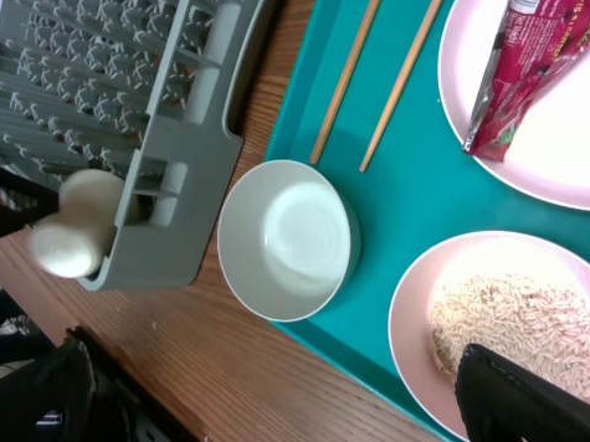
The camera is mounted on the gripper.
tool tip to the red wrapper (cm) ... 25.6
tool-frame up/down offset to the plate at (589, 160) (cm; positive means down) ... -0.6
gap fingertips the teal tray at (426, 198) (cm) ... 22.2
the white bowl at (288, 226) depth estimate (cm) ... 34.3
